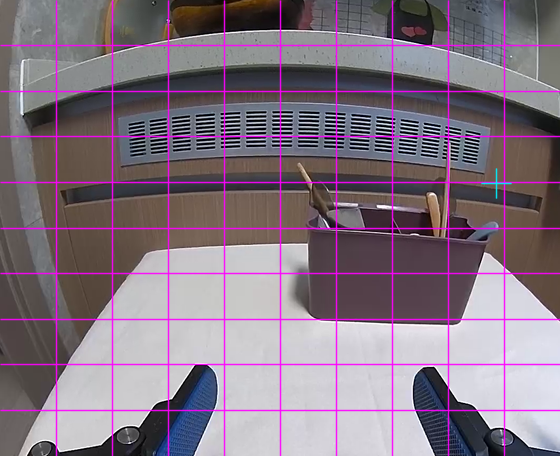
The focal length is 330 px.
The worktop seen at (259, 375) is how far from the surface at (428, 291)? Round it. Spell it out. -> Nineteen centimetres.
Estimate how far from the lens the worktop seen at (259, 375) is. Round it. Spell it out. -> Twenty-six centimetres.
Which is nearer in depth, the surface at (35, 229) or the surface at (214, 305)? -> The surface at (214, 305).
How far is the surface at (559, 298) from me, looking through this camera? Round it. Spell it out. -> Fifty-three centimetres.
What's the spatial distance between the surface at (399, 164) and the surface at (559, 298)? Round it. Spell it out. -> Fifty-two centimetres.
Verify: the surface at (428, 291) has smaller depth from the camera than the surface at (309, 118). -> Yes.
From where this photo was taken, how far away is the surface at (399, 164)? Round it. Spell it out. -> Forty-seven centimetres.
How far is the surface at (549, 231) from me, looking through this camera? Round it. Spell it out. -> Forty-nine centimetres.
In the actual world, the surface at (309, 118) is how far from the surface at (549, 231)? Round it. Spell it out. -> Fifty-one centimetres.
